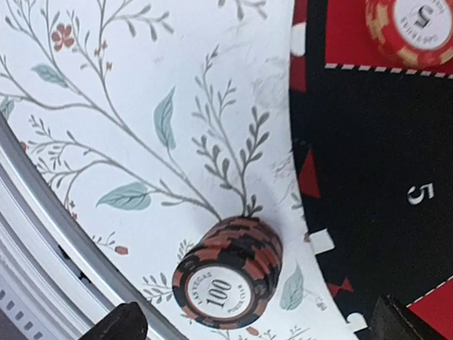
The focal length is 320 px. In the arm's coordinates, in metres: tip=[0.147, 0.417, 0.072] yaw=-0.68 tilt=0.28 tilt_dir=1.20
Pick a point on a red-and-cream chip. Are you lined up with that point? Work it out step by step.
Red-and-cream chip: at (417, 17)
Where the gripper would land: (261, 283)
Error right in the picture ≈ 0.063 m
Error up in the picture ≈ 0.102 m
Picture right, in the arm's axes = (cos(yaw), sin(yaw)) = (cos(-0.68), sin(-0.68)) = (0.778, -0.629)
Picture up, in the arm's axes = (-sin(yaw), cos(yaw)) = (0.629, 0.778)
Move = error right × picture right + error up × picture up = 0.063 × (0.778, -0.629) + 0.102 × (0.629, 0.778) = (0.113, 0.040) m
New position = tip + move = (0.147, 0.417) + (0.113, 0.040) = (0.260, 0.457) m
Length of the move = √(0.113² + 0.040²) = 0.120 m
Lined up (within 0.02 m)? 0.120 ≥ 0.02, so no
